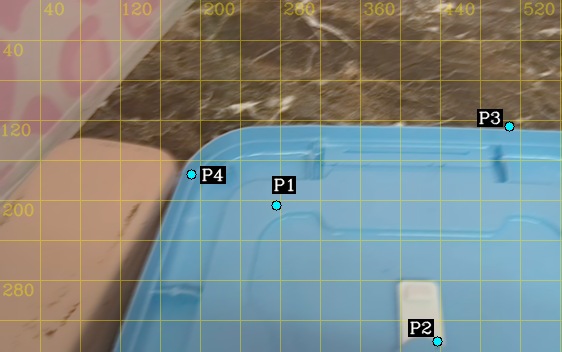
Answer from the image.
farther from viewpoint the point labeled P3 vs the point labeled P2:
The point labeled P3
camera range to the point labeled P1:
24.2 cm
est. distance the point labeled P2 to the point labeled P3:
14.6 cm
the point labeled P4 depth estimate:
25.2 cm
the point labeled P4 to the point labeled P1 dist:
4.9 cm
